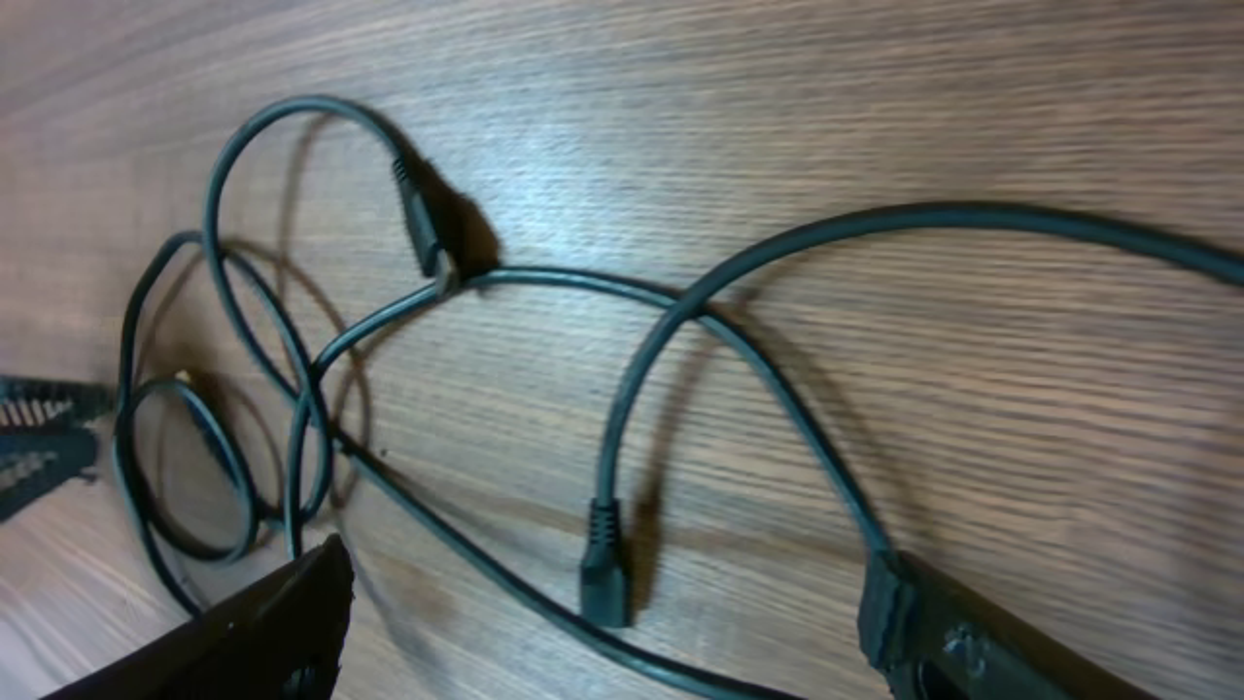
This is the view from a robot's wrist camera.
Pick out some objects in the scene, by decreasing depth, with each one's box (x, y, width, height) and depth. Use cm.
1. black cable: [113, 97, 729, 601]; 24.9 cm
2. black plastic part: [393, 158, 52, 120]; 20.3 cm
3. black plastic part: [579, 500, 53, 128]; 18.1 cm
4. black cable: [597, 202, 647, 348]; 11.6 cm

